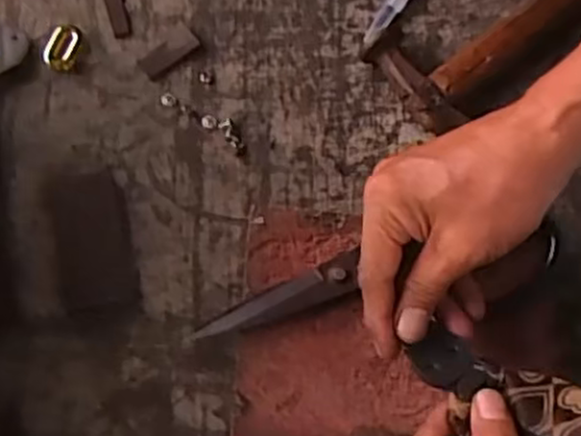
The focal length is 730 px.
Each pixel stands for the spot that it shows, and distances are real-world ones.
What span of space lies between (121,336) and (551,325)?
0.841 ft

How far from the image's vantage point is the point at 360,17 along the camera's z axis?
1.699 ft

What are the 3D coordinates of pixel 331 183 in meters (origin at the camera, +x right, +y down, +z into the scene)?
(0.027, -0.022, 0.475)

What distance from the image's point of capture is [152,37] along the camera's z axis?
0.501 m

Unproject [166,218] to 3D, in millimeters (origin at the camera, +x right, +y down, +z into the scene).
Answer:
(-78, 0, 462)

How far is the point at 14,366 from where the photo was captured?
1.406 feet

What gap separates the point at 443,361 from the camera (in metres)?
0.371

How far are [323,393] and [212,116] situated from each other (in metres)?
0.194

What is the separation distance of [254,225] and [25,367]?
159mm

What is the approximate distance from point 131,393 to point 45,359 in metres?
0.055

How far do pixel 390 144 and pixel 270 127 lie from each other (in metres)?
0.080

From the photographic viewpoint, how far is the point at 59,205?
45.8 centimetres

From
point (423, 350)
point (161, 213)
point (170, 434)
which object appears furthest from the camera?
point (161, 213)

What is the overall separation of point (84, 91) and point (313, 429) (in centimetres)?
26.6

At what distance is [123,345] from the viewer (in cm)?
43.3

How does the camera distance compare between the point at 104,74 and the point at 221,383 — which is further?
the point at 104,74

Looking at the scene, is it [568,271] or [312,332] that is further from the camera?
[568,271]

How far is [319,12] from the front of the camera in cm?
51.7

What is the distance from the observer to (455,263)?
0.348 metres

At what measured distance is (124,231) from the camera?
45.5 centimetres

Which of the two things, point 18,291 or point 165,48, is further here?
point 165,48

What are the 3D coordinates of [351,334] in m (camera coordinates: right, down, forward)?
(0.034, 0.067, 0.421)

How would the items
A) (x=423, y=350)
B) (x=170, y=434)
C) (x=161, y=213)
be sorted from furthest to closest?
(x=161, y=213) → (x=170, y=434) → (x=423, y=350)
